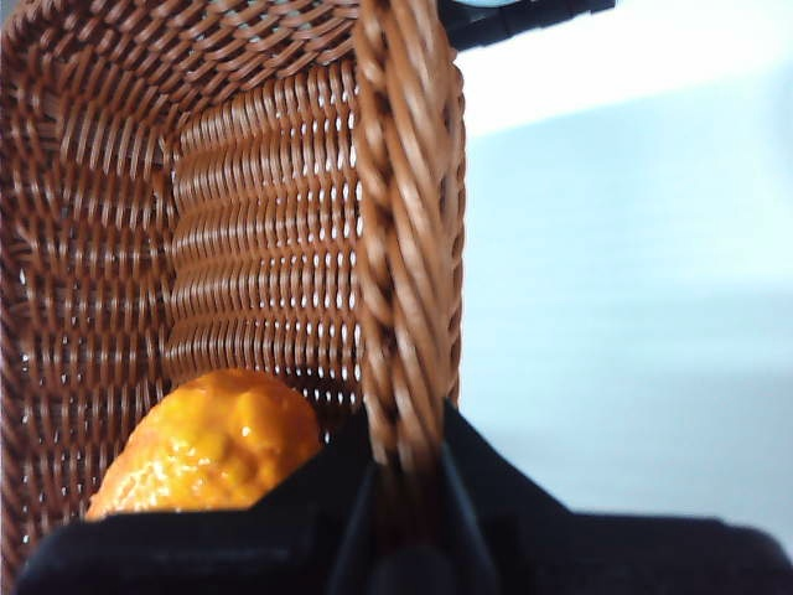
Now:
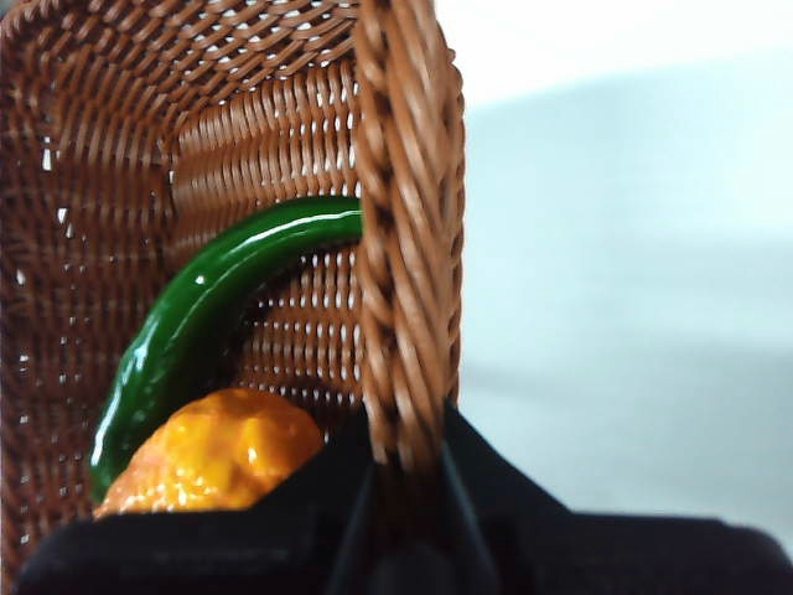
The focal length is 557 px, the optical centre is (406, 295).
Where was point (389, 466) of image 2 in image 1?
on the gripper
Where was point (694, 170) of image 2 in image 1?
[540, 287]
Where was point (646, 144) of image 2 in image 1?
[504, 266]
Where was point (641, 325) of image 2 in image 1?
[507, 422]
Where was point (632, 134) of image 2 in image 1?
[493, 258]
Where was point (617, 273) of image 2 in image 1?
[487, 377]
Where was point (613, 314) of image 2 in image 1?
[486, 413]
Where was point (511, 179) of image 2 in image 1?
hidden
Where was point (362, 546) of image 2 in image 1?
on the gripper
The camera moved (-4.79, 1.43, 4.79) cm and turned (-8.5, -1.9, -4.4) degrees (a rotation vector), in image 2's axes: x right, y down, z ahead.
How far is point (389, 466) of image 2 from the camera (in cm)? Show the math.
Same point in image 1: it moves with the camera, so can't triangulate
Estimated depth ~ 9.9 cm
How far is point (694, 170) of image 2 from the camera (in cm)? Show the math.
Same point in image 1: (540, 287)
Lens distortion: small
With the camera's turn undone = (540, 287) rotated by (8.5, 1.9, 4.4) degrees = (565, 215)
Disparity in x = 565 - 694 = -129 px
Pixels from centre = 565 - 406 = 159 px
Depth = (focal length * move right - pixels from centre * move ahead) / disparity = (557 * (-4.79) - 159 * 4.79) / (-129) = (-2668.03 - 761.61) / (-129) = -3429.64 / (-129) = 26.6 cm
